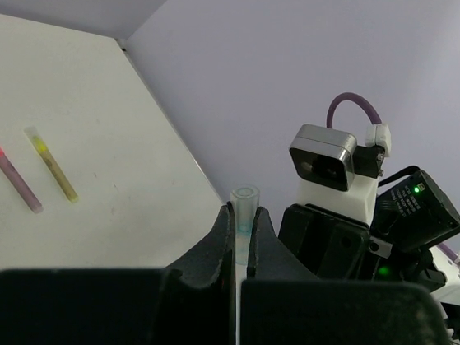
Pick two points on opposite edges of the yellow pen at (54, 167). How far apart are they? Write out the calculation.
Physical span ≈ 12.2 cm
Endpoints: (28, 128), (76, 201)
Span in pixels = √((76 - 28)² + (201 - 128)²) = 87 px
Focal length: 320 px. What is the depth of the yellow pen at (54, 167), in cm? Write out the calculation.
Depth = focal length × physical span / span in pixels = 320 × 12.2 / 87 = 44.9 cm
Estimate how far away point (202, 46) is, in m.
0.769
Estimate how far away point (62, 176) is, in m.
0.449
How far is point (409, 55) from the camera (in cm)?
66.5
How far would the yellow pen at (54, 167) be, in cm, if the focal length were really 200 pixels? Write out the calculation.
Depth = focal length × physical span / span in pixels = 200 × 12.2 / 87 = 28.0 cm
